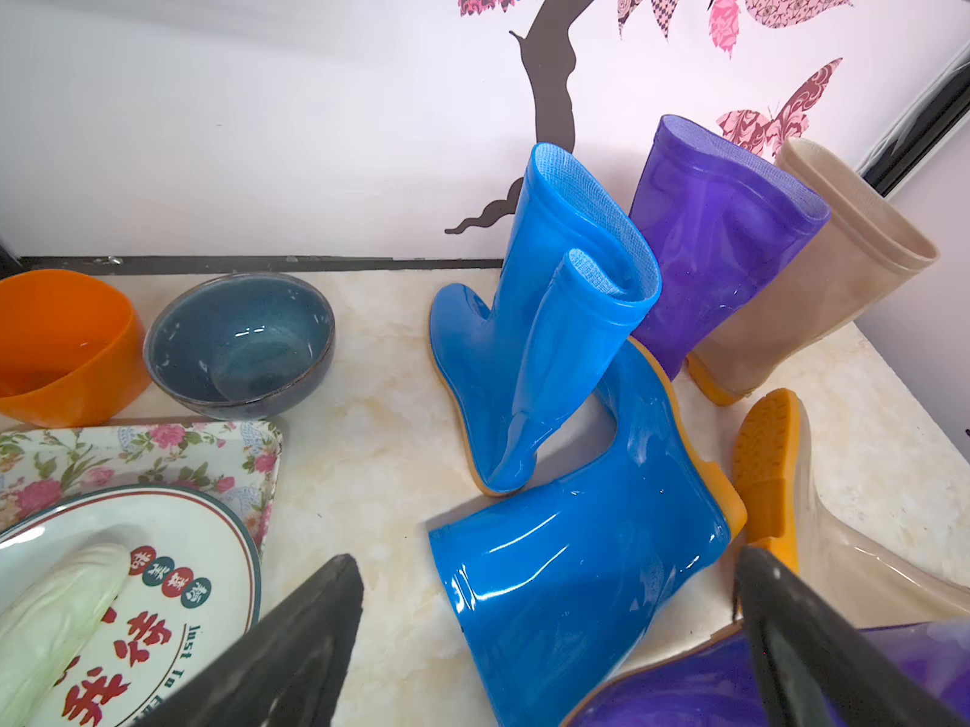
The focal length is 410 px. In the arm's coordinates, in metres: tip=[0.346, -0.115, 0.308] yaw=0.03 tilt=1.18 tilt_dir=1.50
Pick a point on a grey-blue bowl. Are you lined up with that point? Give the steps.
Grey-blue bowl: at (237, 346)
Spot straight below the gripper: (456, 671)
Error right in the picture ≈ -0.244 m
Error up in the picture ≈ 0.232 m
Picture right, in the arm's axes = (cos(yaw), sin(yaw)) = (cos(0.03), sin(0.03)) = (1.000, 0.030)
Picture up, in the arm's axes = (-sin(yaw), cos(yaw)) = (-0.030, 1.000)
Move = error right × picture right + error up × picture up = -0.244 × (1.000, 0.030) + 0.232 × (-0.030, 1.000) = (-0.251, 0.225) m
Goal = tip + move = (0.346, -0.115) + (-0.251, 0.225) = (0.095, 0.110) m
Length of the move = √((-0.251)² + 0.225²) = 0.337 m
Lined up (within 0.02 m)? 0.337 ≥ 0.02, so no
